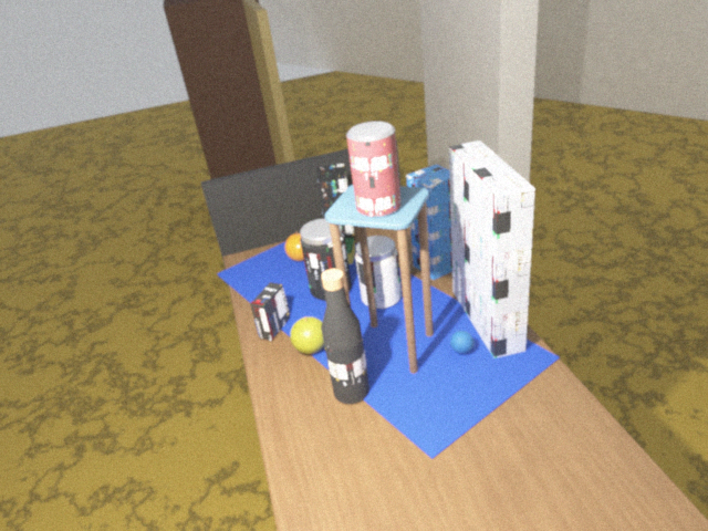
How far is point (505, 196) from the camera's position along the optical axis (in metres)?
0.80

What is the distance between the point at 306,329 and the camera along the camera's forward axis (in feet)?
3.27

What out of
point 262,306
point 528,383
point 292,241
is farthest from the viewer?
point 292,241

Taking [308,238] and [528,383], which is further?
[308,238]

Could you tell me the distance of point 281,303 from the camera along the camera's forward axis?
1.09 m

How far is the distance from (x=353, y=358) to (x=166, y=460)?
1.14 meters

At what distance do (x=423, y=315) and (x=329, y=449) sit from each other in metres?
0.34

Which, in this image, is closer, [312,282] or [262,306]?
[262,306]

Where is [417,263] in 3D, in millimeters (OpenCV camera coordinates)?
(135, -4, 1214)

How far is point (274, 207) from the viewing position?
1534mm

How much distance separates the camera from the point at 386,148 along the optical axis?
770 mm

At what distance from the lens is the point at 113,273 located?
2.73 m

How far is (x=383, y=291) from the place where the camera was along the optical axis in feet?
3.57

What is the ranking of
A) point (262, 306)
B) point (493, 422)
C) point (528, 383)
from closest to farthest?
point (493, 422), point (528, 383), point (262, 306)

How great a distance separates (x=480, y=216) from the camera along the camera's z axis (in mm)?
884

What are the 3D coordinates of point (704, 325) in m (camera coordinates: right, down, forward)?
(1.196, 0.206, 1.959)

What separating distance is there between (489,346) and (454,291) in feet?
0.58

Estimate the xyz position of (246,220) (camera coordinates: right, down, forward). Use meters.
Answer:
(-0.288, -0.119, 1.529)

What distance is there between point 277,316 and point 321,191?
1.058 ft

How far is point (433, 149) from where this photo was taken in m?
2.85

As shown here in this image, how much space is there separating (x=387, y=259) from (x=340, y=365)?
0.26m

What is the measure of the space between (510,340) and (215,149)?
2244 millimetres
